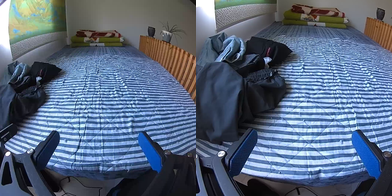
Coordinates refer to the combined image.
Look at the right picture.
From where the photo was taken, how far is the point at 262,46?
50.3cm

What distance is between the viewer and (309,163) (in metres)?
0.234

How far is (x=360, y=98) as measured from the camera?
370 mm

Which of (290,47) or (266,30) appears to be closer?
(290,47)

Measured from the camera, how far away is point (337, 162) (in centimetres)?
22.7

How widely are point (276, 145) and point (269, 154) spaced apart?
1.16 inches

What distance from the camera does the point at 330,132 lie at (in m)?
0.292

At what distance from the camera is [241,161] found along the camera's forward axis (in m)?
0.076

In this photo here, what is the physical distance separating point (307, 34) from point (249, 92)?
93.3 cm

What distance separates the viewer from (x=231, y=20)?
596 mm

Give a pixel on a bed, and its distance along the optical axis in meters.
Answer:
(332, 84), 0.433 meters

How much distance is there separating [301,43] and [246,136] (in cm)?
79.5

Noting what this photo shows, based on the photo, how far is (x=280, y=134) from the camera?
0.298m

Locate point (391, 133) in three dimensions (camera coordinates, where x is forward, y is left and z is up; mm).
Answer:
(255, -308, -117)

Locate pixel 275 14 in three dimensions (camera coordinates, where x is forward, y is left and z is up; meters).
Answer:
(1.619, 0.363, 1.474)

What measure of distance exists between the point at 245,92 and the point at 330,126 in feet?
0.829

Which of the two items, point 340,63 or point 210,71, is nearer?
point 210,71

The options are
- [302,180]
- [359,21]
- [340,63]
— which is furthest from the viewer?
[359,21]
